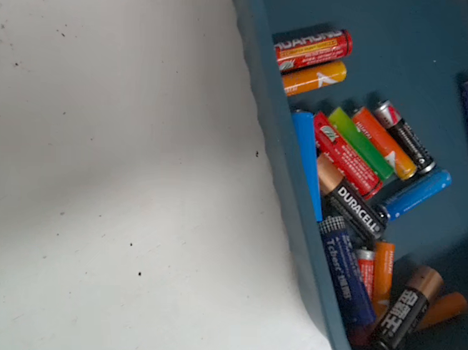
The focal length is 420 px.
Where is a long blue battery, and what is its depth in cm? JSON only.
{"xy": [355, 302], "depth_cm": 20.6}
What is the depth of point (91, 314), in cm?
19.1
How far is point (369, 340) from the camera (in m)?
0.206
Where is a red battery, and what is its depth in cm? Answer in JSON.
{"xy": [330, 143], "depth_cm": 21.2}
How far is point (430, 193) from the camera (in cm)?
22.2
